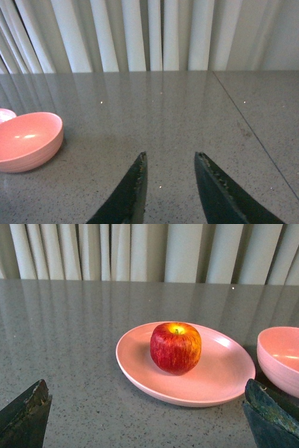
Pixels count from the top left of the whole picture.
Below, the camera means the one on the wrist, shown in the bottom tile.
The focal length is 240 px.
forward reach from the fingertips to the plate at 221,371 = 7.5 inches
the plate at 221,371 horizontal offset from tool tip = right 5.4 inches
fingertips to the apple at 176,349 along approach axis = 6.8 inches
the apple at 176,349 offset from gripper (L/R) = right 2.4 inches
